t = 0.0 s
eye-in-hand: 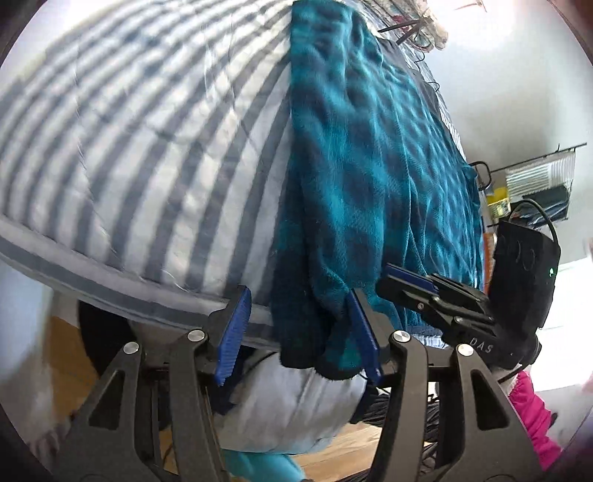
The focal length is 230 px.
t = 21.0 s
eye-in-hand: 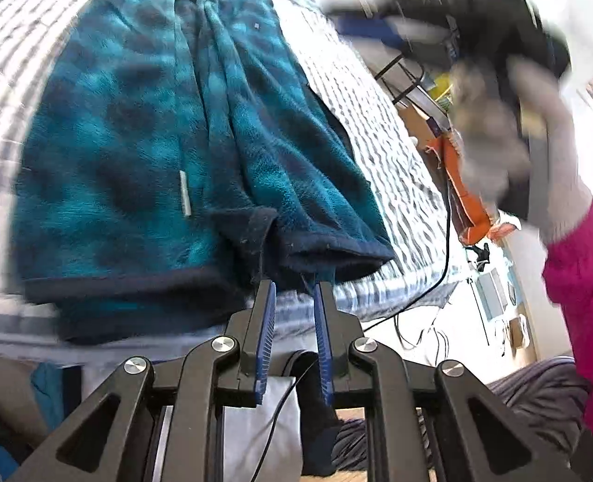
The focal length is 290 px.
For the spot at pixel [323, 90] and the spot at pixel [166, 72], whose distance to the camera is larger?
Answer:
spot at pixel [323, 90]
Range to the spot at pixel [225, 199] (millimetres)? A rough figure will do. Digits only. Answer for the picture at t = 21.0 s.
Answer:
170
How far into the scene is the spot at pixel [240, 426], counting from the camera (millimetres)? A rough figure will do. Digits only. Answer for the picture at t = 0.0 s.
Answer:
272
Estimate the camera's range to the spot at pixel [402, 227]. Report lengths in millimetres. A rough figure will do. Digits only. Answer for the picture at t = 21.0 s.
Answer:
412
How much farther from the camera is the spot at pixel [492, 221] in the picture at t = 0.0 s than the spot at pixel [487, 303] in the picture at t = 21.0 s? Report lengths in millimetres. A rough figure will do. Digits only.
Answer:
573
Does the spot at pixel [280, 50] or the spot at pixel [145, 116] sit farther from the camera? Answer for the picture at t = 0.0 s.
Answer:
spot at pixel [280, 50]
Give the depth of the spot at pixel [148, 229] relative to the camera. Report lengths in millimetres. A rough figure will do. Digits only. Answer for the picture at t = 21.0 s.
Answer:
144
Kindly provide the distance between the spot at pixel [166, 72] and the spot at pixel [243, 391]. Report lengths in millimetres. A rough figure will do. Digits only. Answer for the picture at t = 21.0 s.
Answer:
239
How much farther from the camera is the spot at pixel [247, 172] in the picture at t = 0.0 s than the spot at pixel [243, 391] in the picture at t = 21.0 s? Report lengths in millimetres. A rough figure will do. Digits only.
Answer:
61
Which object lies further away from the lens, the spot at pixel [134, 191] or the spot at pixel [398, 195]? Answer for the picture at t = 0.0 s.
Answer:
spot at pixel [398, 195]
